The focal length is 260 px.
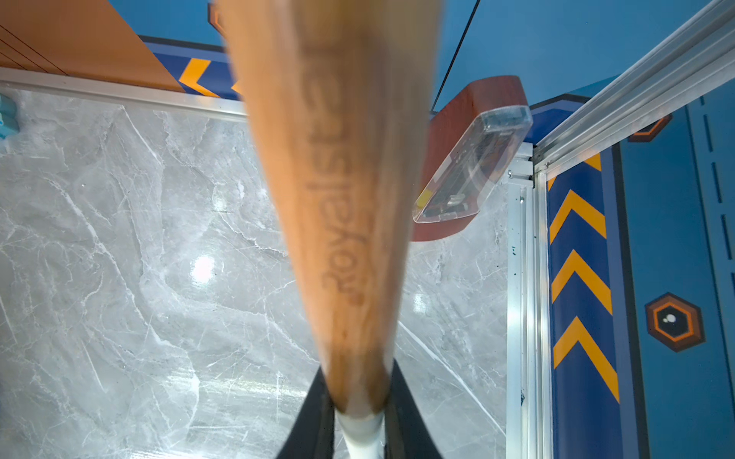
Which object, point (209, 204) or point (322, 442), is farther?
point (209, 204)

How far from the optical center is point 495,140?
18.2 centimetres

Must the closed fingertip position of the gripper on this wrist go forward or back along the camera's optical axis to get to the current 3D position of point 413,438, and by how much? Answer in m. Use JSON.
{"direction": "back", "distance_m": 0.035}

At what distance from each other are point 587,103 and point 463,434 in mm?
405

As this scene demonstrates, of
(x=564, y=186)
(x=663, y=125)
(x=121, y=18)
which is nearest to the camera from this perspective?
(x=663, y=125)

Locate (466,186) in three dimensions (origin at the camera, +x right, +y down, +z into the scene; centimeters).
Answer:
(10.2, -3.4, 24.5)

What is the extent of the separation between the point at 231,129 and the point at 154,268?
208mm

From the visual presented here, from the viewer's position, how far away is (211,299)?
1.088 ft

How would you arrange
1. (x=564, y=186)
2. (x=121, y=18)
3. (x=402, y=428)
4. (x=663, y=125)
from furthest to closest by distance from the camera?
(x=564, y=186), (x=121, y=18), (x=663, y=125), (x=402, y=428)

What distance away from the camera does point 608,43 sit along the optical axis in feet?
0.826

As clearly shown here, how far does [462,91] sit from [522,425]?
0.373m

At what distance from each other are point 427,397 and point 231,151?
40.4 cm

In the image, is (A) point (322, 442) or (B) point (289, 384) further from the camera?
(B) point (289, 384)

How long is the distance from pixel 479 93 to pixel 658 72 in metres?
0.227

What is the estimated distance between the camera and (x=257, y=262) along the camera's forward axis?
1.123 ft

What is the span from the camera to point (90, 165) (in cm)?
37.0

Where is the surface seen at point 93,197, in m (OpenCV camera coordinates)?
(-0.372, -0.034, 0.360)

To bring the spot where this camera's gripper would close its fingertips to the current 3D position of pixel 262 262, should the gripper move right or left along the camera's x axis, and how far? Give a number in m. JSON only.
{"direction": "left", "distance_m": 0.129}

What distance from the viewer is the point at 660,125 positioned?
26.8cm

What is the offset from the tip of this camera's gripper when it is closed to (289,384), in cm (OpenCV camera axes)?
(-8.5, 13.0, 21.6)

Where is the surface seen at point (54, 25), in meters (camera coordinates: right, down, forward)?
(-0.407, -0.247, 0.342)

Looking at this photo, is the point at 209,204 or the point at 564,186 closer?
the point at 209,204

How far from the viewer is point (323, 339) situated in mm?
80

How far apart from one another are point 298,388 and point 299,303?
0.092 m

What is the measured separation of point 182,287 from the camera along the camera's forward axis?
335 mm

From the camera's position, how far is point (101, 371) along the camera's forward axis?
31.2cm

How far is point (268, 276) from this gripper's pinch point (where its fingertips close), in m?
0.272
